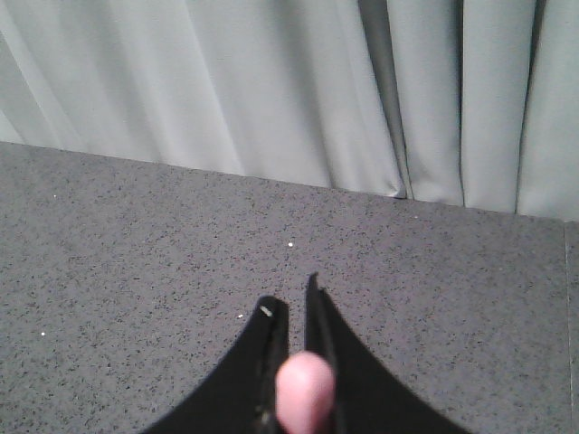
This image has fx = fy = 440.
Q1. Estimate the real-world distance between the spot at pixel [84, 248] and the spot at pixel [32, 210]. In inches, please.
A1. 5.1

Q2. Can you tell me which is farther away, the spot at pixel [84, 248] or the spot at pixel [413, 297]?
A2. spot at pixel [84, 248]

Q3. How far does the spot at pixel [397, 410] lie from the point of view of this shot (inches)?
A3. 2.5

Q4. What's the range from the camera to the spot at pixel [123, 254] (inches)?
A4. 18.8

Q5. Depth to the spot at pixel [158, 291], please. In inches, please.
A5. 16.9

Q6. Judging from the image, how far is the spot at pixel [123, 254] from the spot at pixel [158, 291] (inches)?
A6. 3.1

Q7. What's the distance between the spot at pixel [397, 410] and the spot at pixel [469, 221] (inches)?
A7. 16.4

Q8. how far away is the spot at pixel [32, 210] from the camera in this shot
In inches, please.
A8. 22.4

